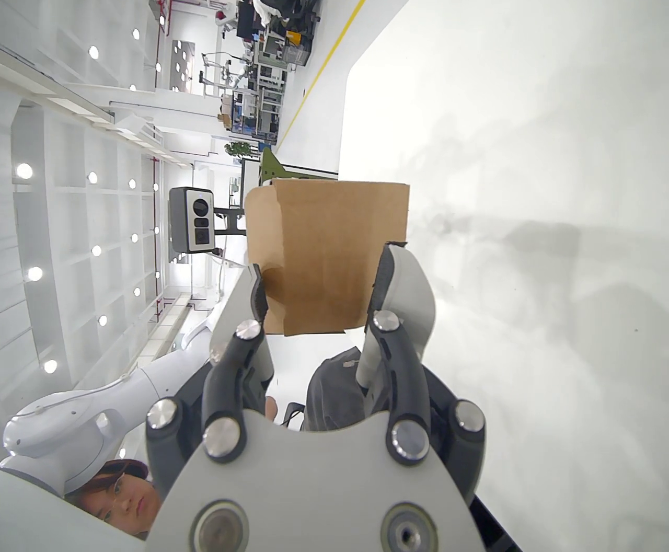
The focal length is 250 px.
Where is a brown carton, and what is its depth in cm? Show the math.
Location: (316, 238)
Edges: (326, 180), (326, 332)
Span in the image = 332 − 180 = 152 px
True span ≈ 7.5 cm
Distance from the camera = focal length × true span ÷ span in the image = 250 × 7.5 ÷ 152 = 12.3 cm
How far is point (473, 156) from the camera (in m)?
0.253
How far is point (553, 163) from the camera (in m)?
0.181
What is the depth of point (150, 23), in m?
3.870
